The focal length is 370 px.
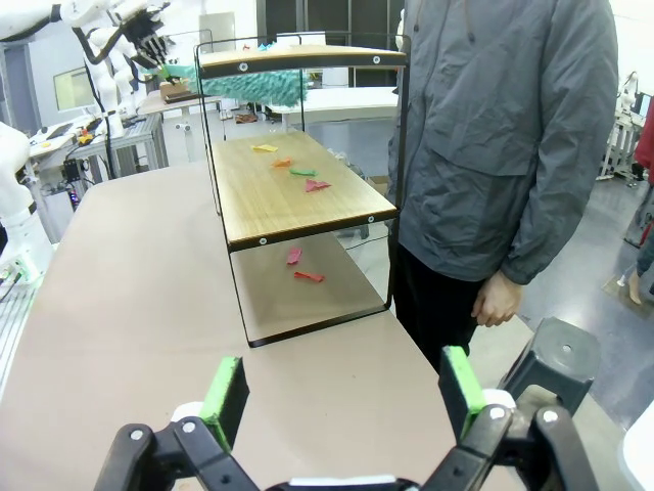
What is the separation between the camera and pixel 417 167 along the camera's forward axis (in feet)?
2.073

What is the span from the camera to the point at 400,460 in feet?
1.088

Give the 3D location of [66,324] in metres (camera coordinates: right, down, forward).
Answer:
(-0.425, 0.116, 0.489)

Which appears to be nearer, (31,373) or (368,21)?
(31,373)

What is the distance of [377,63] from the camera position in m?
0.325

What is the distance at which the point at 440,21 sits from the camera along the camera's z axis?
19.94 inches

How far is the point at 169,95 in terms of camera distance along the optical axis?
6.716 ft

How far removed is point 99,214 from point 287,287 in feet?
1.956

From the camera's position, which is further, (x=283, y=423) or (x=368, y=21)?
(x=368, y=21)

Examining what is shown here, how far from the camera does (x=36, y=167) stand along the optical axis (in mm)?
1870

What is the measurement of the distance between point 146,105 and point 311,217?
2.203 meters

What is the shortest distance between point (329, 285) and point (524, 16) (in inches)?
19.79

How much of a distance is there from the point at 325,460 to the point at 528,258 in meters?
0.419

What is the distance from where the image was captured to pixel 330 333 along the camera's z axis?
0.488 meters

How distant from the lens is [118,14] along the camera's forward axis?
571 millimetres

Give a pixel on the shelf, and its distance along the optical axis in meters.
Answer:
[307,194], 0.468 meters

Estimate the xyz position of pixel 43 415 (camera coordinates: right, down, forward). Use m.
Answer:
(-0.371, 0.212, 0.345)

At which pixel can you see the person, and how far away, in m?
[502, 132], 0.478 m

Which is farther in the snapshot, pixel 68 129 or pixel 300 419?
pixel 68 129
